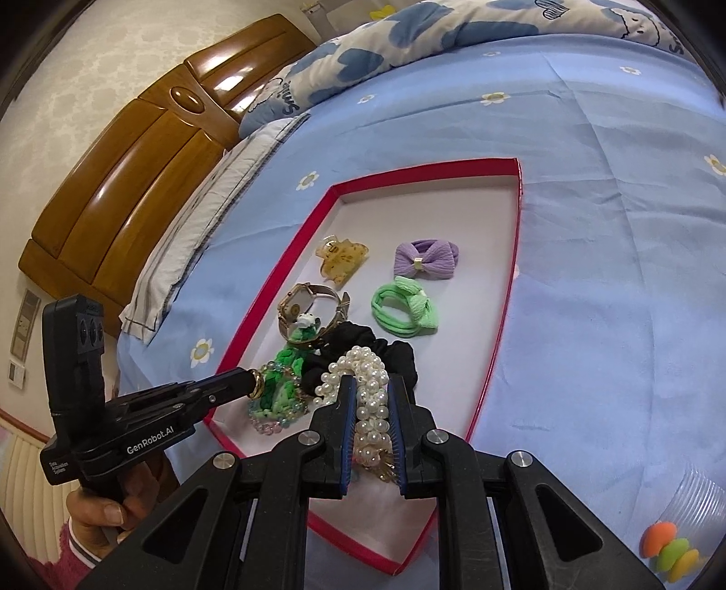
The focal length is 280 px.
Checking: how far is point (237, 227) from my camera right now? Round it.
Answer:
The depth is 48 centimeters.
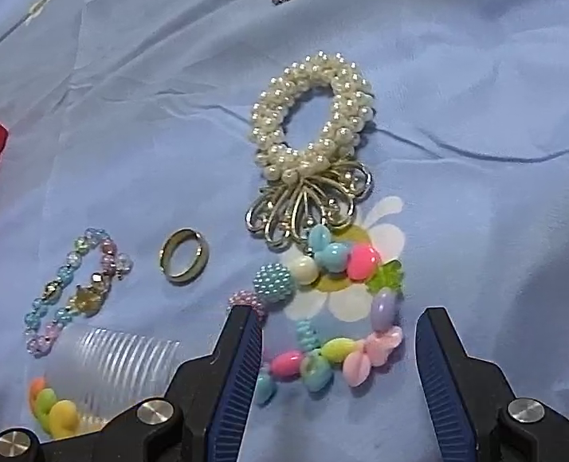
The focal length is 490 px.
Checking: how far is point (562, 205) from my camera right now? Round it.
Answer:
The depth is 12 centimeters.
